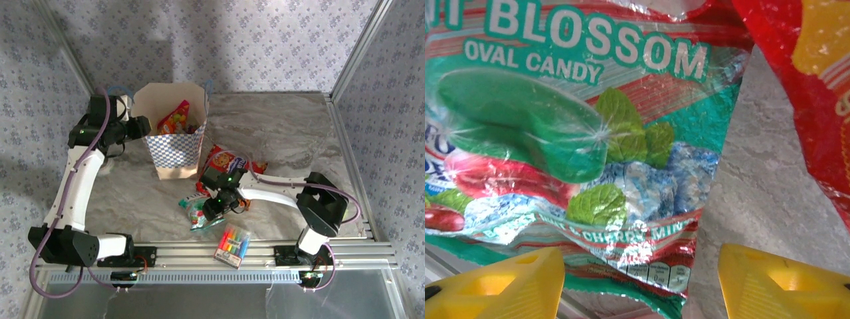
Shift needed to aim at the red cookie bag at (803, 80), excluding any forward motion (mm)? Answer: Right: 35 mm, up: 64 mm
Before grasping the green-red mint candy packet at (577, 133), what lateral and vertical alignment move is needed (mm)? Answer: Left: 18 mm, up: 47 mm
